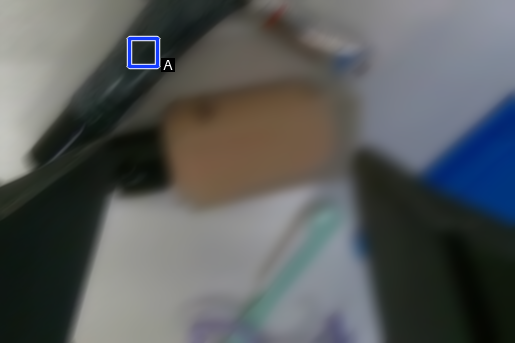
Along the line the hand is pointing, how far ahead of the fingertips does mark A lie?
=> 3.3 cm
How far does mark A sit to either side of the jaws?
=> left: 2.9 cm
